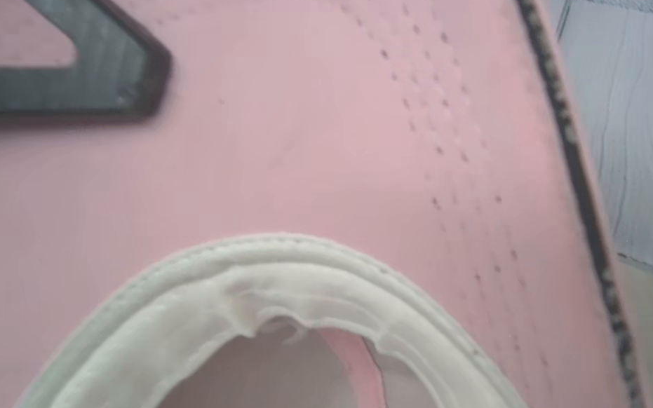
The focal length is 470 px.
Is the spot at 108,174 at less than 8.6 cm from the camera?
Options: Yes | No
No
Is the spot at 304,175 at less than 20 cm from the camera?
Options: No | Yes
Yes
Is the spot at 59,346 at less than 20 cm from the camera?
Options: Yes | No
Yes
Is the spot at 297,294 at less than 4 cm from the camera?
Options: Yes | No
No
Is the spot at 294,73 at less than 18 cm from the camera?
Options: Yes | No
Yes
